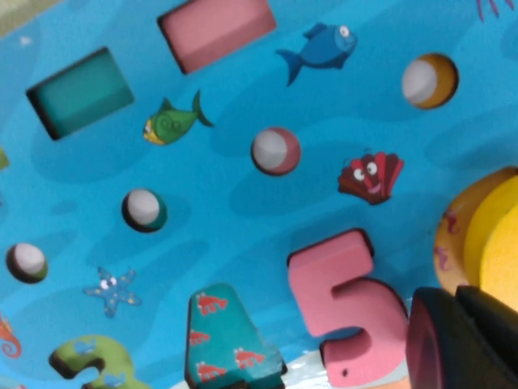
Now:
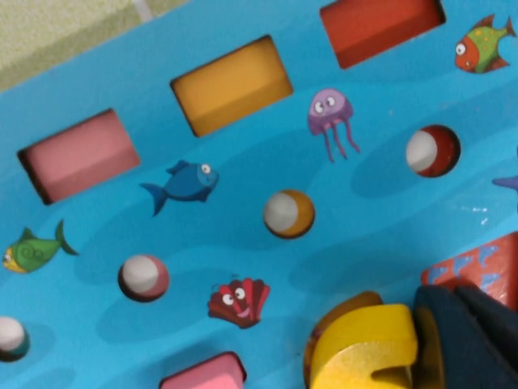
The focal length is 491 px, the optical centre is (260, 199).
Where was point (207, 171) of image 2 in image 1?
[345, 34]
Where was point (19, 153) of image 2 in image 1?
[158, 19]
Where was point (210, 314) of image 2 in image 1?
[339, 190]
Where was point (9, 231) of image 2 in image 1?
[148, 102]
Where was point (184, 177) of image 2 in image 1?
[320, 41]
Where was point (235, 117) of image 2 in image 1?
out of view
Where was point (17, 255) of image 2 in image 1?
[156, 127]
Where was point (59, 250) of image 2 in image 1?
[196, 121]
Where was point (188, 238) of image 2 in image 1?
[321, 109]
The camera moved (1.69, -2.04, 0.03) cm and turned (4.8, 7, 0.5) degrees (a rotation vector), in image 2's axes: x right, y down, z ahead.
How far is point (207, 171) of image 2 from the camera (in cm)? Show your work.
Match in image 1: (345, 34)
Lens distortion: small
With the camera's turn undone = (345, 34) rotated by (-4.8, -7, -0.5) degrees = (282, 80)
Disparity in y = 80 - 171 = -91 px
Pixels from centre = 80 - 199 = -119 px
Depth = (focal length * move down - pixels from centre * move ahead) / disparity = (491 * (-2.04) - (-119) * 0.03) / (-91) = (-1001.64 - (-3.57)) / (-91) = -998.07 / (-91) = 11.0 cm
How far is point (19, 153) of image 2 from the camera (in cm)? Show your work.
Match in image 1: (158, 19)
Lens distortion: small
With the camera's turn undone = (158, 19) rotated by (-4.8, -7, -0.5) degrees = (96, 60)
Disparity in y = 60 - 153 = -93 px
Pixels from centre = 60 - 199 = -139 px
Depth = (focal length * move down - pixels from centre * move ahead) / disparity = (491 * (-2.04) - (-139) * 0.03) / (-93) = (-1001.64 - (-4.17)) / (-93) = -997.47 / (-93) = 10.7 cm
